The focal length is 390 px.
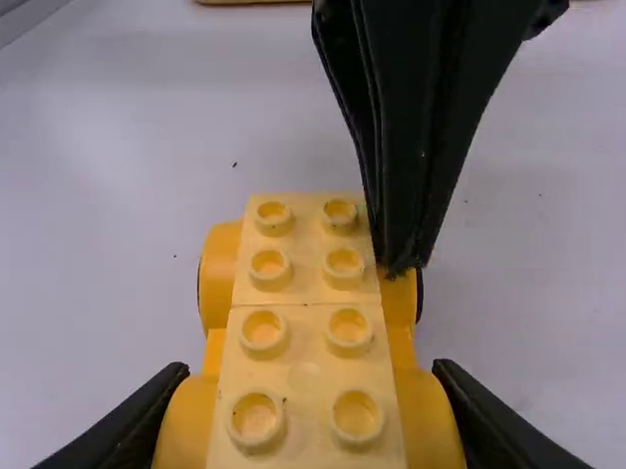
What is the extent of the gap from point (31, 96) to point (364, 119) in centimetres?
24.9

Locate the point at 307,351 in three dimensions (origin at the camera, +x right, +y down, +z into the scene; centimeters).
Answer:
(-0.1, 2.1, 7.1)

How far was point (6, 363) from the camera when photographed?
0.387 ft

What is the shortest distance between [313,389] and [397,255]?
3.5 centimetres

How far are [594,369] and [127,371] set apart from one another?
5.39 inches

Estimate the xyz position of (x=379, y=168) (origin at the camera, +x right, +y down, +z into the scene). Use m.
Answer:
(0.014, -0.013, 0.080)

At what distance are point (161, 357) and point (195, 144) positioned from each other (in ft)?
0.378

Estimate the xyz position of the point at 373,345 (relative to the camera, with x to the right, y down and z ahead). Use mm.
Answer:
(11, 20, 72)

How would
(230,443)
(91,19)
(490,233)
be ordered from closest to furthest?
(230,443) < (490,233) < (91,19)

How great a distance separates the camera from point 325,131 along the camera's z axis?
0.661ft

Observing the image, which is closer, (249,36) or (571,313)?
(571,313)

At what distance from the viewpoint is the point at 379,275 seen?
9.6cm

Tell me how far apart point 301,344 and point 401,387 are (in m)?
0.022

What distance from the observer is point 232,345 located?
0.239 feet

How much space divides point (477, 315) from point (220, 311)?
0.266ft

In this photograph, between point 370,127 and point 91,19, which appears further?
point 91,19

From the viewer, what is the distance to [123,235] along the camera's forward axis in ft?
0.507

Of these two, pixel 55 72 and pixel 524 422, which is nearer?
pixel 524 422

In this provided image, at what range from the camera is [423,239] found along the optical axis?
86mm

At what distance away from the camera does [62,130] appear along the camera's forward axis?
0.211 metres

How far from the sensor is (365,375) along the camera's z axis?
0.222ft

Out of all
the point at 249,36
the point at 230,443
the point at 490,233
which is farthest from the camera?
the point at 249,36

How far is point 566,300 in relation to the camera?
0.418ft
